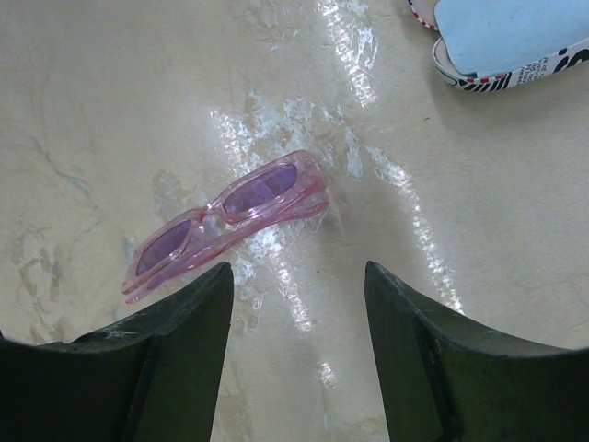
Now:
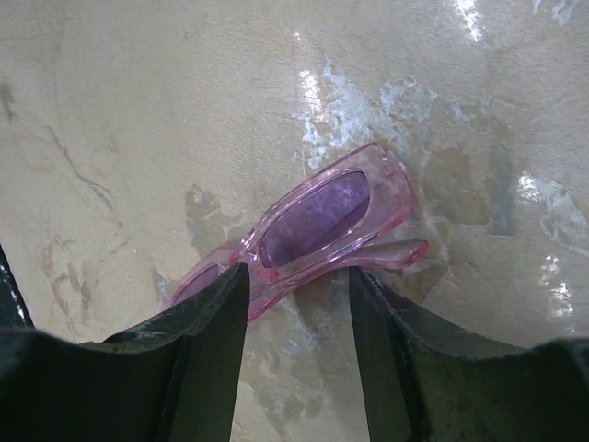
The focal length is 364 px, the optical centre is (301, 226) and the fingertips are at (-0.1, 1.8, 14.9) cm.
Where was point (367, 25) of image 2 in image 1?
[273, 67]
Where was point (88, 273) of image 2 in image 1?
[61, 253]
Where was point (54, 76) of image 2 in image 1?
[41, 98]
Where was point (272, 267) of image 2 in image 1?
[234, 215]
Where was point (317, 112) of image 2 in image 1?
[246, 117]
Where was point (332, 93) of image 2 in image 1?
[255, 105]
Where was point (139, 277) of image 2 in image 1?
[110, 248]
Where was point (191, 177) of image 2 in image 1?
[158, 165]
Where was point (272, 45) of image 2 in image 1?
[216, 78]
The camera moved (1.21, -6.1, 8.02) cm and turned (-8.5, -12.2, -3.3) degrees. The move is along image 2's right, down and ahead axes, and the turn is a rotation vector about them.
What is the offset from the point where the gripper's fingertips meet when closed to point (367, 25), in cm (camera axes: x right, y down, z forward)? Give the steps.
In image 1: (273, 67)
Lens distortion: small
Corrected for the turn = (273, 67) rotated by (8.5, 12.2, 3.3) degrees = (364, -4)
Disparity in y = -4 - 25 = -29 px
Pixels from centre = -4 - 226 = -230 px
Depth = (focal length * move down - pixels from centre * move ahead) / disparity = (364 * (-6.1) - (-230) * 8.02) / (-29) = (-2220.4 - (-1844.6)) / (-29) = -375.8 / (-29) = 13.0 cm
Right of the camera = (x - centre x) * depth / focal length = (367 - 301) * 13.0 / 364 = 2.4 cm
Down from the camera = (y - centre y) * depth / focal length = (25 - 226) * 13.0 / 364 = -7.2 cm
Offset = (right, down, depth) - fingertips = (2.4, -7.2, 13.0) - (-0.1, 1.8, 14.9) = (2.5, -9.0, -1.9) cm
Would the fingertips close on that exact spot? no
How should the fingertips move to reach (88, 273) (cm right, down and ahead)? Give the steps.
In image 1: (61, 253)
Lens distortion: small
Corrected for the turn = (61, 253) rotated by (8.5, 12.2, 3.3) degrees = (160, 188)
Disparity in y = 188 - 273 = -85 px
Pixels from centre = 188 - 226 = -38 px
Depth = (focal length * move down - pixels from centre * move ahead) / disparity = (364 * (-6.1) - (-38) * 8.02) / (-85) = (-2220.4 - (-304.76)) / (-85) = -1915.64 / (-85) = 22.5 cm
Right of the camera ≈ -13.3 cm
Down from the camera ≈ 3.0 cm
Offset = (right, down, depth) - fingertips = (-13.3, 3.0, 22.5) - (-0.1, 1.8, 14.9) = (-13.2, 1.2, 7.6) cm
Would the fingertips close on that exact spot? no
